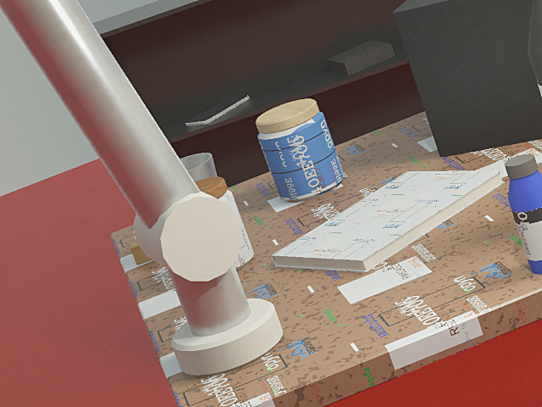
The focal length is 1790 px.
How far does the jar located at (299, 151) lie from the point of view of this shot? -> 2.22 m
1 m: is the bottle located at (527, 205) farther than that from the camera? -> yes
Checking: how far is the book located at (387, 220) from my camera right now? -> 2.01 m
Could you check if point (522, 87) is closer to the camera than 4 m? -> yes
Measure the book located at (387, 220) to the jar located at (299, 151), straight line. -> 0.25 m
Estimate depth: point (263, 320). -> 1.79 m
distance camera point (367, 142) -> 2.41 m
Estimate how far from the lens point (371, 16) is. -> 3.99 m
